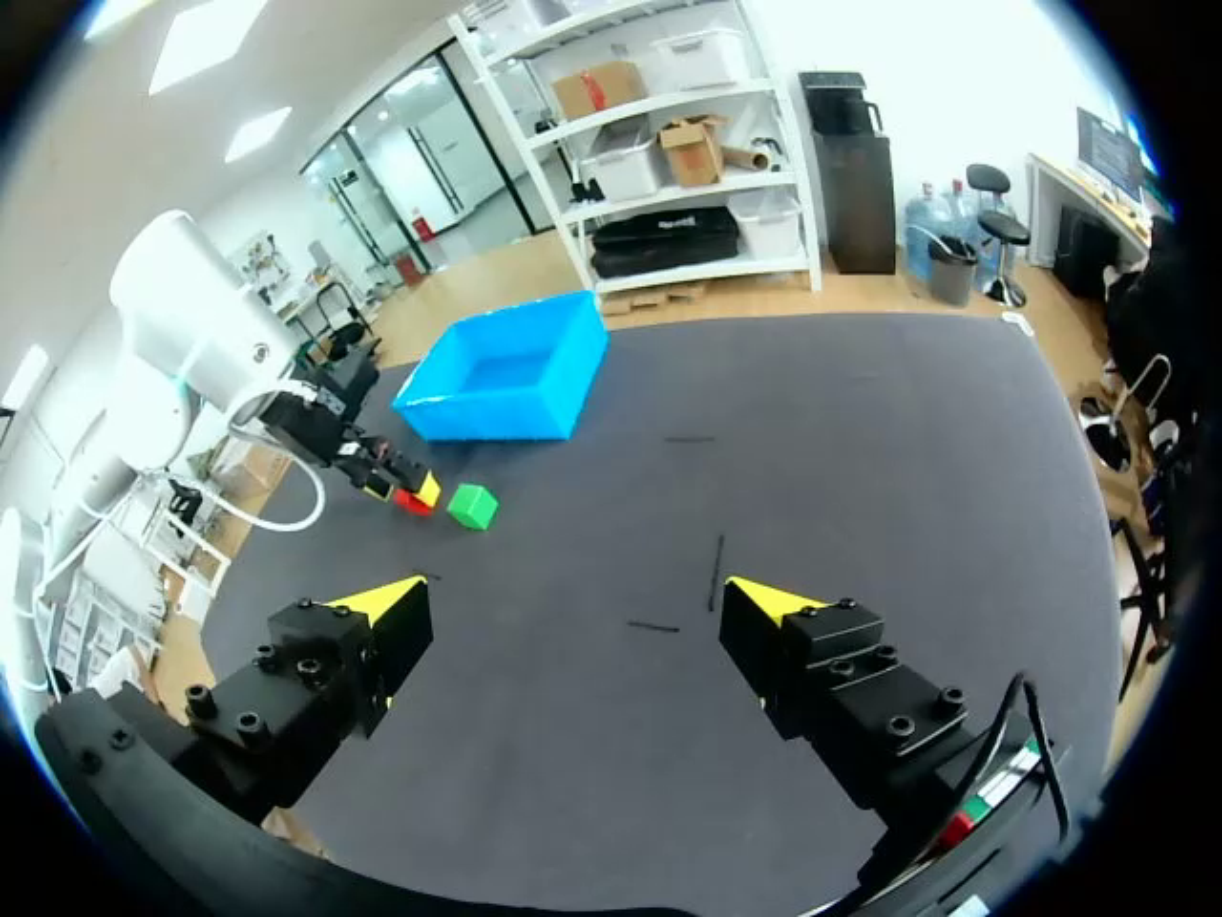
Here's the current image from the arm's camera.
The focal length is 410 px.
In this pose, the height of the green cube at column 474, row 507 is 2.8 centimeters.
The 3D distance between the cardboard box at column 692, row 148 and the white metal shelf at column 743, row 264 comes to 58.9 centimeters.
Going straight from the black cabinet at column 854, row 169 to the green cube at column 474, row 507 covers 186.4 centimeters.
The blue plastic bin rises 7.4 centimeters from the work surface.
